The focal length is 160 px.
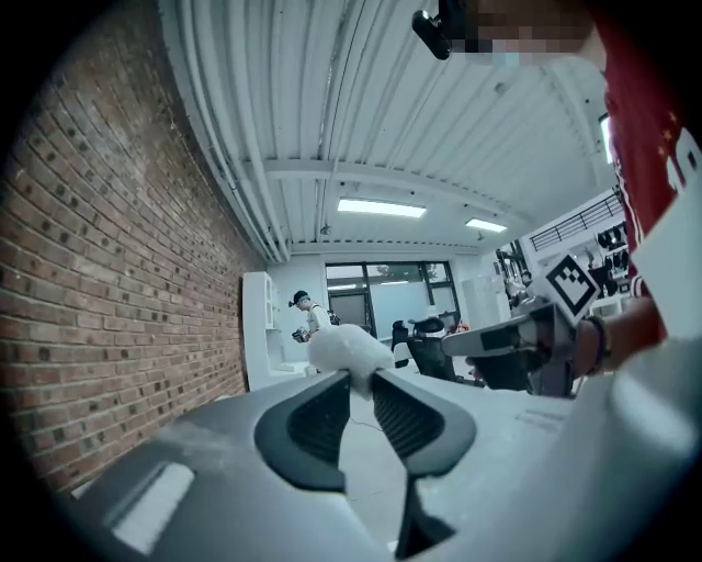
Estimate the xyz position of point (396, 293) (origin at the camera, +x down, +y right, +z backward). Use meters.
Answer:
(0.198, 0.955, -3.699)

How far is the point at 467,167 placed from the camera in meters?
1.621

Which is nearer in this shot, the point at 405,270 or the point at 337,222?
the point at 337,222

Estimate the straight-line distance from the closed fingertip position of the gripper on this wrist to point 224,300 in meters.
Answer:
1.698

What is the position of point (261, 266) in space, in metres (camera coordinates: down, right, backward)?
(-0.318, -1.571, -2.582)

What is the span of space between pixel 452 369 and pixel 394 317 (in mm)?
2483

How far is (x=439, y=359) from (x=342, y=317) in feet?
7.825

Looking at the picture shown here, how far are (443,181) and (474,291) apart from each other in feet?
8.998

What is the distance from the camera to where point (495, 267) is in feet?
14.102

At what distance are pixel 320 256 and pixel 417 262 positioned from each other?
2.401m

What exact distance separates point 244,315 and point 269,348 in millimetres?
803

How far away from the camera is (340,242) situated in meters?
3.321

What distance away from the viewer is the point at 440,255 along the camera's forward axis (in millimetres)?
3890

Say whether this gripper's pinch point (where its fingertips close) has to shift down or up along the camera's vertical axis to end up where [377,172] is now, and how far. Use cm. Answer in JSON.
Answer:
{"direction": "up", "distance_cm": 127.5}

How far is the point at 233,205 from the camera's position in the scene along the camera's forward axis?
1.446 m

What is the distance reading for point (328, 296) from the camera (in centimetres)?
334.5

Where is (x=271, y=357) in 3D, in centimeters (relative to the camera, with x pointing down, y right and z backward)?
(102.5, -117.4, -209.6)

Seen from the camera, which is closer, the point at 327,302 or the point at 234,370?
the point at 234,370

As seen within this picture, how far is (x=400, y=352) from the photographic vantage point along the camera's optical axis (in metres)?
2.407

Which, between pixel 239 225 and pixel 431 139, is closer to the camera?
pixel 431 139

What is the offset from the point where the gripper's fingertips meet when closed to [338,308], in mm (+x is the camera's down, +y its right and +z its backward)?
(442, -339, -3255)

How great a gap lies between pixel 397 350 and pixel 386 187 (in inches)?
92.92

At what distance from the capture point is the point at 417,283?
3.890 m

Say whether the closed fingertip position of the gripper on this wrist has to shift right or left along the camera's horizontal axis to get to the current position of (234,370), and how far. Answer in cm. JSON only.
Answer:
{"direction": "left", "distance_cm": 114.8}

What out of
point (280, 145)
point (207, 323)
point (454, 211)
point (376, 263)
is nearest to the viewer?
point (207, 323)

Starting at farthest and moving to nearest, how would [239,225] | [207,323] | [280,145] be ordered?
[239,225]
[280,145]
[207,323]

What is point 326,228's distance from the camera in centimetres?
213.4
